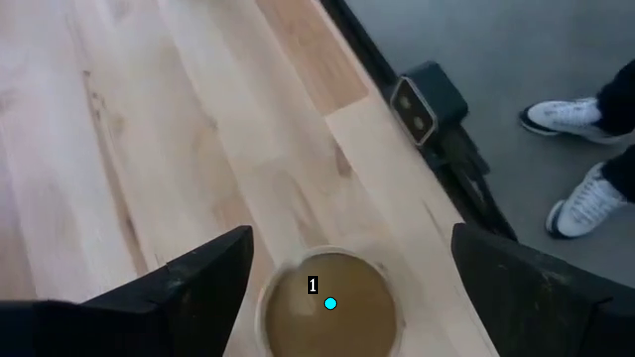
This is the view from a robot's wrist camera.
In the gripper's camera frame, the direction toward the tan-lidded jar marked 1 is down.
